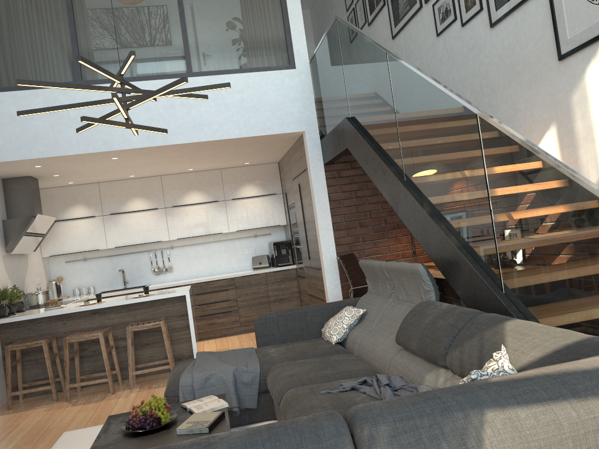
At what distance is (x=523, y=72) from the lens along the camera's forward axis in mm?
4063

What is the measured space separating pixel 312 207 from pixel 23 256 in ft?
12.0

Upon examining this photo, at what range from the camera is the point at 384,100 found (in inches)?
153

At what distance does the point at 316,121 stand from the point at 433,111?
2.75m

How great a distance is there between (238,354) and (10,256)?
11.9 ft

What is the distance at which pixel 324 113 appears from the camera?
220 inches

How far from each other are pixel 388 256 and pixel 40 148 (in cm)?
383

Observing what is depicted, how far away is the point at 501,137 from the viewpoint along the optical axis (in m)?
2.49

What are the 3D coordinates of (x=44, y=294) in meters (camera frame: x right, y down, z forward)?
(-3.06, 0.84, 6.23)

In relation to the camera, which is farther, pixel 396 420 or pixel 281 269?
pixel 281 269

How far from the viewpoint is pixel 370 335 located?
365cm

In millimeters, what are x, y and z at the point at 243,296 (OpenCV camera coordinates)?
(-790, 1014, 7337)

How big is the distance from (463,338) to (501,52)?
9.46ft

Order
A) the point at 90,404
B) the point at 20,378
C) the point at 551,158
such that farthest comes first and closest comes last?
the point at 20,378
the point at 90,404
the point at 551,158

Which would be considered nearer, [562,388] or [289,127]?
[562,388]

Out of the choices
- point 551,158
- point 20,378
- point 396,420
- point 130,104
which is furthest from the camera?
point 20,378

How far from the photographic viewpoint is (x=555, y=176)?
2156 mm

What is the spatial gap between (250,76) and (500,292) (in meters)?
3.92

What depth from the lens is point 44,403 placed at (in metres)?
4.98

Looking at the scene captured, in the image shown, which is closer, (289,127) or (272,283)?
(289,127)

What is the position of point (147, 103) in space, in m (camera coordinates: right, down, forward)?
(-1.60, -1.27, 5.45)

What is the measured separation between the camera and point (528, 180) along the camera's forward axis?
7.66ft

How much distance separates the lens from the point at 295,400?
272 centimetres
